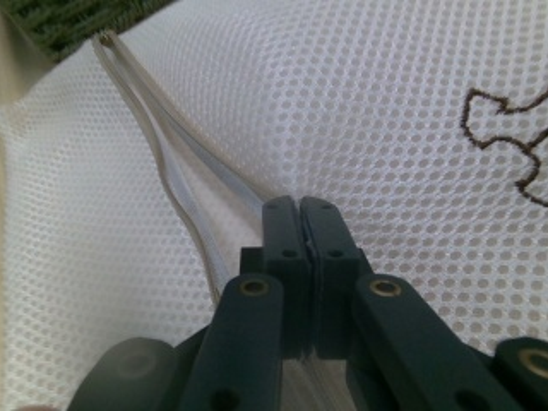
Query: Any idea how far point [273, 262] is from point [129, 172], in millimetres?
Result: 108 millimetres
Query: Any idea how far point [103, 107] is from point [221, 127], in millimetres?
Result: 79 millimetres
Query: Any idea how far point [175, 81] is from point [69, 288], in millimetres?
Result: 98 millimetres
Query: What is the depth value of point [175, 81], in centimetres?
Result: 16.6 centimetres
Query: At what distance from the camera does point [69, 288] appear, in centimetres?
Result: 13.9 centimetres
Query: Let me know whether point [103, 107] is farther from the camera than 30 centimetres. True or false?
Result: false
